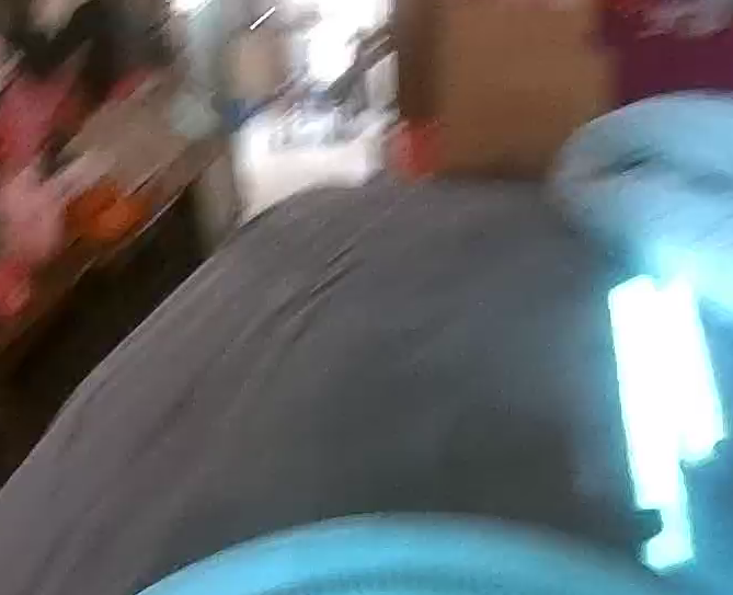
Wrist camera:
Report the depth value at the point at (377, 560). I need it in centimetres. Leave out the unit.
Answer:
31.3
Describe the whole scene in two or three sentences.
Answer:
The photo is heavily motion-blurred and shows a large, dark grey surface filling the middle. Light blue, rounded shapes appear along the bottom and right, with a very bright white patch at the right. Behind the grey surface are a tan block-like shape, a bright white area and a jumble of reddish, pink and orange blurs.
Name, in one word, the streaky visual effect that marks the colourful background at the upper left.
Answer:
Blur
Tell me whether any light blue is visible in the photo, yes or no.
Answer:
Yes, there is light blue along the bottom and on the right side.
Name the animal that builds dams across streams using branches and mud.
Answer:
The beaver
